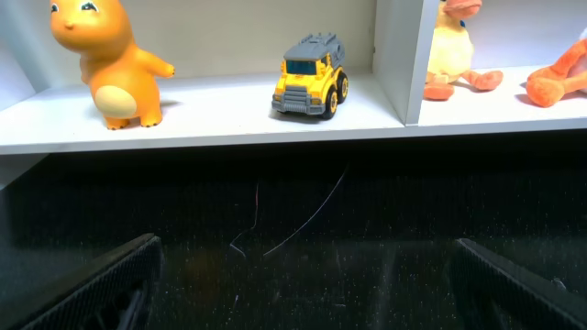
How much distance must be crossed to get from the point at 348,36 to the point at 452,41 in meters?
0.14

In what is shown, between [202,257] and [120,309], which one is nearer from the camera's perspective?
[120,309]

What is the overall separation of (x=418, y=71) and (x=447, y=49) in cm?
10.1

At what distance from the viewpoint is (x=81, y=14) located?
254 millimetres

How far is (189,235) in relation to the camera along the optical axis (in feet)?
1.06

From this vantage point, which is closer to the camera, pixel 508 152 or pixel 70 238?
pixel 70 238

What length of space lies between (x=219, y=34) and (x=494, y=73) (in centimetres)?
35.9

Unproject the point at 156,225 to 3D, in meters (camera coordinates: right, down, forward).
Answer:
(-0.150, 0.068, 0.339)

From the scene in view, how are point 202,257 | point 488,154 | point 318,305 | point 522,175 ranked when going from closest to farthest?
point 318,305
point 202,257
point 522,175
point 488,154

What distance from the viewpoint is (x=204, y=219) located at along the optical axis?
0.34 meters

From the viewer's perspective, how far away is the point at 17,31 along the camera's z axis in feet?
1.47

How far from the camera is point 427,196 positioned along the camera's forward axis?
343 millimetres

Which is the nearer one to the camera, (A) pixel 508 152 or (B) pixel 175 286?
(B) pixel 175 286

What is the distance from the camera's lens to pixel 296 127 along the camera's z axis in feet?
0.99

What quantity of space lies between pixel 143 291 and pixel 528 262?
0.31m

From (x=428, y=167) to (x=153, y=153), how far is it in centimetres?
41.4

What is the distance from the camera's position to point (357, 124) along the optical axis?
29.6 centimetres

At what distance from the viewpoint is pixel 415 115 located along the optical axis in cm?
28.5

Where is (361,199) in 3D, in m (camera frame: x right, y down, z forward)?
(0.088, 0.039, 0.348)

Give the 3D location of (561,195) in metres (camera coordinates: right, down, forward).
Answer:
(0.305, 0.033, 0.327)

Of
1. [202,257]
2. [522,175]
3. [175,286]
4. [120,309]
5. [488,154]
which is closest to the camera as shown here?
[120,309]

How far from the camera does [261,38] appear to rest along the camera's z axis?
43.2 cm

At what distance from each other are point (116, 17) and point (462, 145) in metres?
0.45
